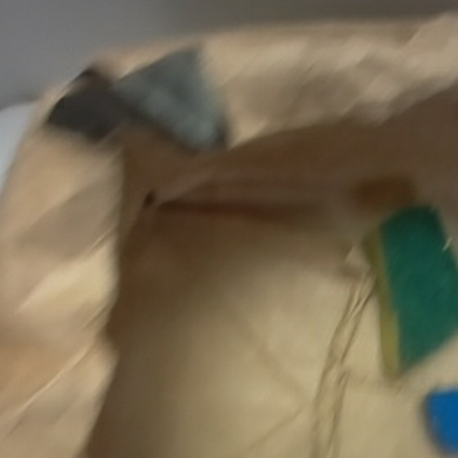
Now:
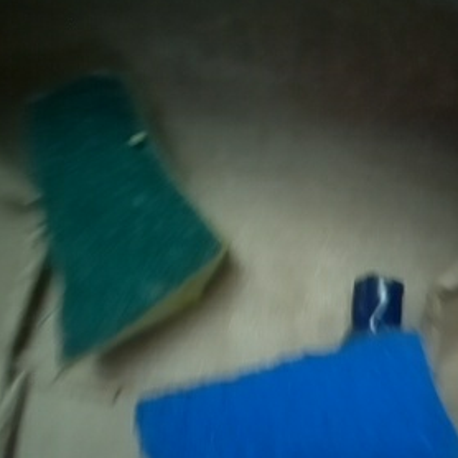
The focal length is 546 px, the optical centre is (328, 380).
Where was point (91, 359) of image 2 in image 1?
[389, 365]
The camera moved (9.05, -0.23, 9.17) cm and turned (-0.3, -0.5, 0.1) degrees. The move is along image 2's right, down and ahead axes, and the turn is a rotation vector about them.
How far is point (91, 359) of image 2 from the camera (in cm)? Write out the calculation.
Same point in image 1: (389, 365)
Lens distortion: small
With the camera's turn undone = (389, 365) rotated by (0.3, 0.5, -0.1) degrees = (394, 362)
Shift in x = 394 − 91 = 303 px
Pixels from centre = 394 − 328 = 66 px
Depth = (focal length × move right − pixels from centre × move ahead) / shift = (546 × 9.05 − 66 × 9.17) / 303 = (4941.3 − 605.22) / 303 = 4336.08 / 303 = 14.3 cm
